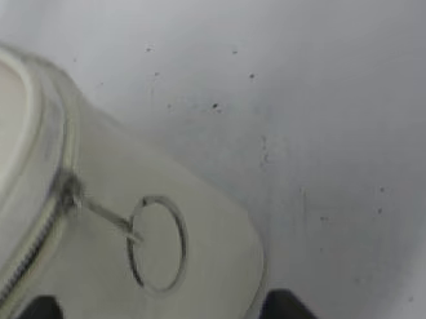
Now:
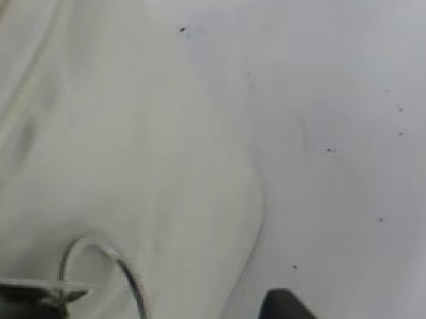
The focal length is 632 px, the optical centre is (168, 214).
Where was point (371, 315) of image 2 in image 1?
out of view
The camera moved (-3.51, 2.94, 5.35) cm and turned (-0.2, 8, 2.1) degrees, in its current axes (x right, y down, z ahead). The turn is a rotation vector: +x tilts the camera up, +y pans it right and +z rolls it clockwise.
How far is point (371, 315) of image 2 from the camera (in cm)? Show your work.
Same point in image 1: out of view, so can't triangulate
Estimated depth: about 18.2 cm
